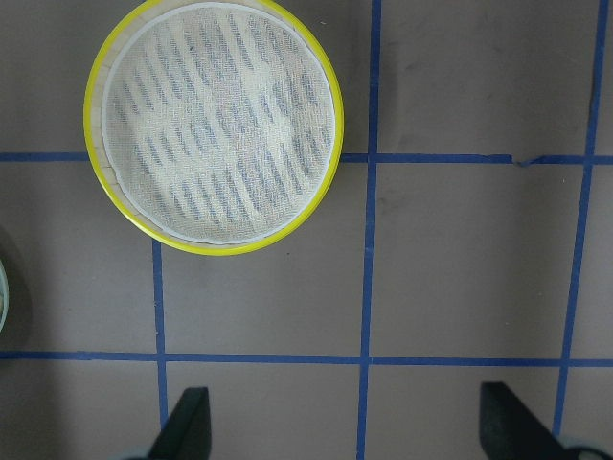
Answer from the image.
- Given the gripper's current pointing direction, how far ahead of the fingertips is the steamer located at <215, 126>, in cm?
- about 26 cm
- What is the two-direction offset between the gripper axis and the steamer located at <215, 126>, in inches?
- left: 4 in; up: 5 in
